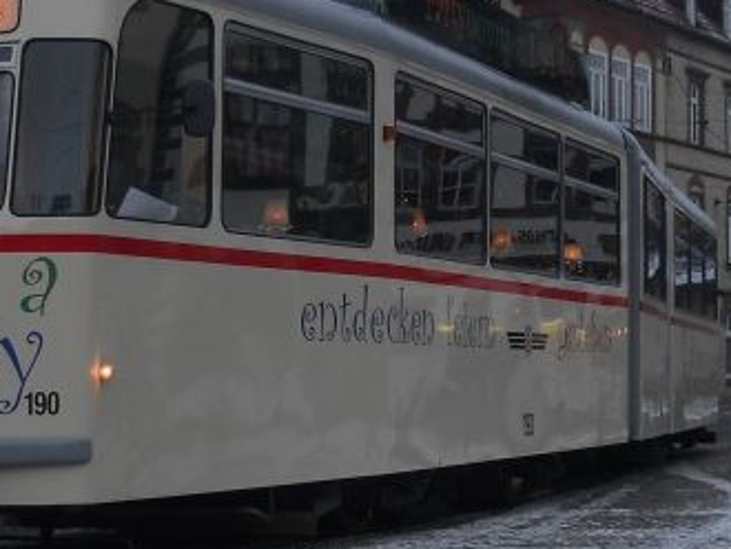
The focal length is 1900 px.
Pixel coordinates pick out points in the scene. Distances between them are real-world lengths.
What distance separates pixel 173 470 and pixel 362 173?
2.40m

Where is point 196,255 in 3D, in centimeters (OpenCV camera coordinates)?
(-89, -10, 1017)

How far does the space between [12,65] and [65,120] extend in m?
0.40

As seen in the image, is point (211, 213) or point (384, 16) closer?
point (211, 213)

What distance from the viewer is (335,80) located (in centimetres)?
1124

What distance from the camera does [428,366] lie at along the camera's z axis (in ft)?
41.0

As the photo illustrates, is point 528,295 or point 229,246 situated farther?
point 528,295

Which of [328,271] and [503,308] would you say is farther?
[503,308]

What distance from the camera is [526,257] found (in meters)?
14.0

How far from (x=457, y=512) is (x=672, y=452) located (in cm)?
946

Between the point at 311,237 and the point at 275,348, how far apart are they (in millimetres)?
710

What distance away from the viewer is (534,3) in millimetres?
50175

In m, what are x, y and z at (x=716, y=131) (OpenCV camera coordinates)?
(10.62, -4.33, 56.73)

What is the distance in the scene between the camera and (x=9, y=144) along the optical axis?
9.64 m

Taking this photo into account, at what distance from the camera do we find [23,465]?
934 cm

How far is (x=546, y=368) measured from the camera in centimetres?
1457

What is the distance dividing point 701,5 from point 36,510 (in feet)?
163

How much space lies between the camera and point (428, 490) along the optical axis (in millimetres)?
13639

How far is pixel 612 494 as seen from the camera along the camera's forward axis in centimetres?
1684

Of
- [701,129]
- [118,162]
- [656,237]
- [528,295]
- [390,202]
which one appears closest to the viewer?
[118,162]

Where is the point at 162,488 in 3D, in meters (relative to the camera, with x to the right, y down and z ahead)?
(-1.04, 1.10, 9.92)

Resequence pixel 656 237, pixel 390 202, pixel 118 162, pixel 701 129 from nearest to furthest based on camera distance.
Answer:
pixel 118 162, pixel 390 202, pixel 656 237, pixel 701 129

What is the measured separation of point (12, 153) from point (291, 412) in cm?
235
